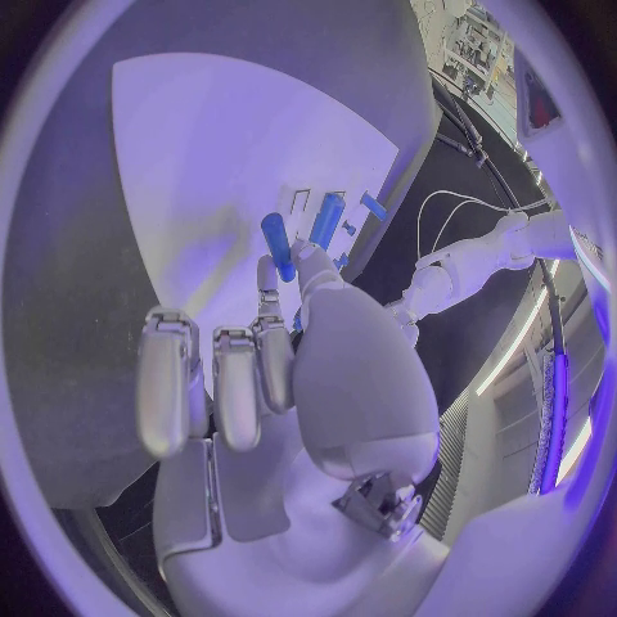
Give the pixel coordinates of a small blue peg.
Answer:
[277,246]

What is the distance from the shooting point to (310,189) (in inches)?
5.45

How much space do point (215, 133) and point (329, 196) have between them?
0.111 meters

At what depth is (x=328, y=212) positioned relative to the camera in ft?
0.522

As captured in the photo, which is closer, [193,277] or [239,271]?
[193,277]

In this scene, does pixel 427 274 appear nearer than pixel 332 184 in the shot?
No

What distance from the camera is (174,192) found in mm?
70

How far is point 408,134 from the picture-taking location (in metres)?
0.243

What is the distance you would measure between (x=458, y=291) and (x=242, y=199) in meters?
0.432

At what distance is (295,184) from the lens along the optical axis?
138 mm

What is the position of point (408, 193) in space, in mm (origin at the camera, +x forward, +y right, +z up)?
(592, 445, 386)

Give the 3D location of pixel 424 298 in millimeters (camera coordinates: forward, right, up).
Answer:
(319, 263, 15)

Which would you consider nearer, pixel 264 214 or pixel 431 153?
pixel 264 214

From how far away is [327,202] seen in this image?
0.153m

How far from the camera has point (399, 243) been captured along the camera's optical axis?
2.305 ft

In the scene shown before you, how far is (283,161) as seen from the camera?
113 millimetres

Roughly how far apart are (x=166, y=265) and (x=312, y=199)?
128 mm

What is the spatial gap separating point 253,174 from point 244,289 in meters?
0.099
